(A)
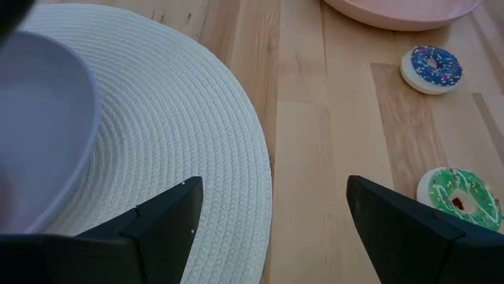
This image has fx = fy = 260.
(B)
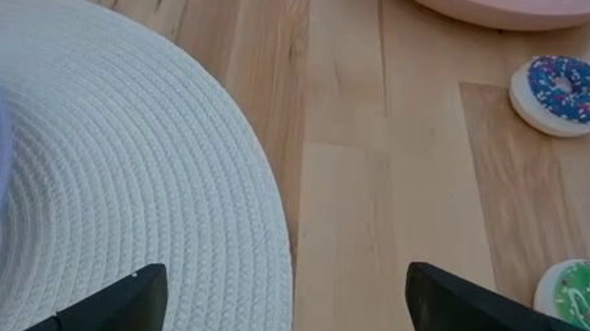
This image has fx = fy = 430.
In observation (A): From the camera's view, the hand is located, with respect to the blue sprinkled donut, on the left.
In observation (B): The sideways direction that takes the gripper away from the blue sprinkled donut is left.
